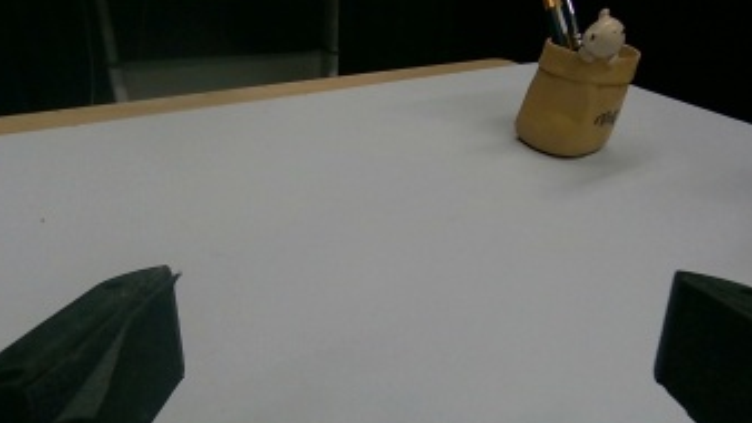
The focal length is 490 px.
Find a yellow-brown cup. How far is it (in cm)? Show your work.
Location: (577, 90)
Opposite edges: (535, 80), (618, 111)
Size in pixels = sqrt((618 - 535)**2 + (111 - 80)**2) = 89 px
Physical size ~ 7.0 cm
Distance = focal length * physical size / size in pixels = 490 * 7.0 / 89 = 38.5 cm
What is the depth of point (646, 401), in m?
0.20
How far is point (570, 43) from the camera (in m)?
0.37
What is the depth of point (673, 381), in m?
0.09
